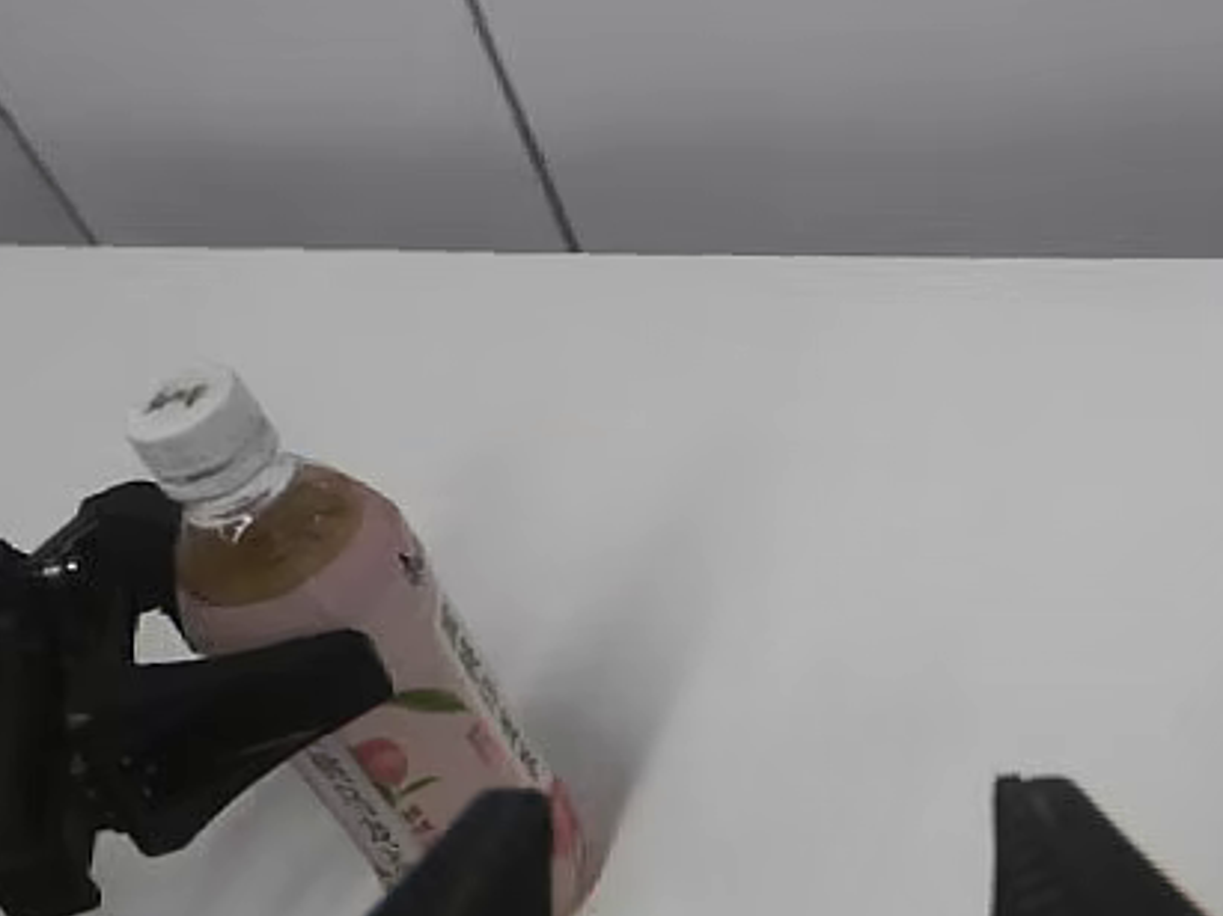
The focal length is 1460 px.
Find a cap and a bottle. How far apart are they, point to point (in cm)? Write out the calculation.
Cap: at (200, 432), depth ≈ 35.2 cm
Bottle: at (293, 551), depth ≈ 36.4 cm
Difference in the image plane ≈ 3.3 cm
Depth difference = 36.4 - 35.2 = 1.2 cm
Total distance = √(difference in the image plane² + depth difference²) = √(3.3² + 1.2²) = 3.5 cm
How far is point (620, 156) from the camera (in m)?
0.780
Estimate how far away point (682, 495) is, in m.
0.614
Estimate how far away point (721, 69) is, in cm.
71.9
